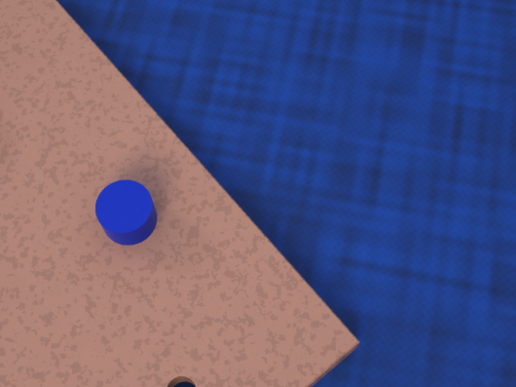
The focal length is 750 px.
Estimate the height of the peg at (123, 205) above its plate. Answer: Approx. 1.2 centimetres.
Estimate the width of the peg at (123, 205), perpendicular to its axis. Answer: Approx. 1.8 centimetres.
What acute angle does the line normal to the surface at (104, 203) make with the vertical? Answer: Approx. 0°.
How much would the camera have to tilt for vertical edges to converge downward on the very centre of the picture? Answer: Approx. 23°.
